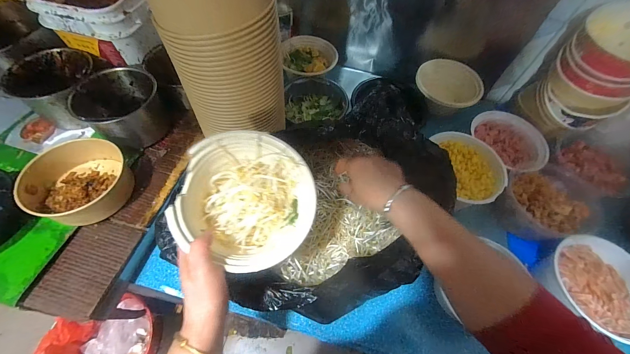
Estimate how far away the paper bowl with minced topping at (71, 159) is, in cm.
49.9
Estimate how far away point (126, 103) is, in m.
0.51
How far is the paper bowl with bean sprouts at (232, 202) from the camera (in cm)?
34.9
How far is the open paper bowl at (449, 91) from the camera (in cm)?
72.9
